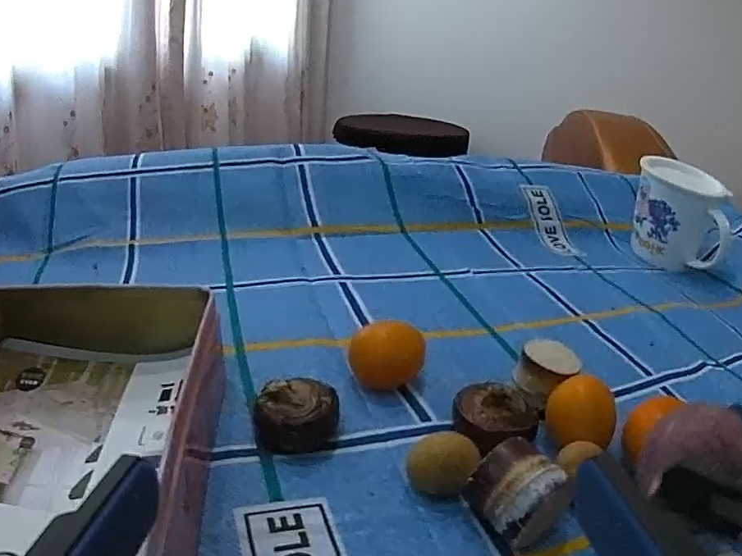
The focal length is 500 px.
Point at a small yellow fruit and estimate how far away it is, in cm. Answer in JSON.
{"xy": [440, 464], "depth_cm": 18.9}
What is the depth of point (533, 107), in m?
2.278
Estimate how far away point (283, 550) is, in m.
0.167
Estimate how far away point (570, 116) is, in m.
1.611
